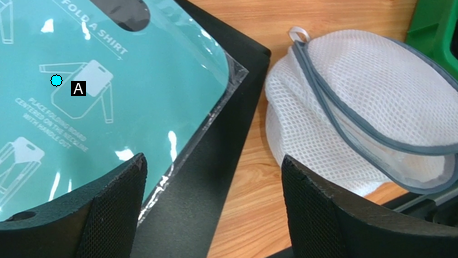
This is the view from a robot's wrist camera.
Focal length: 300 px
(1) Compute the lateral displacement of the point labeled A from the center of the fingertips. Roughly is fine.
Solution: left: 4 in
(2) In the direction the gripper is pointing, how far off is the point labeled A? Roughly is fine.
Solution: about 3 in
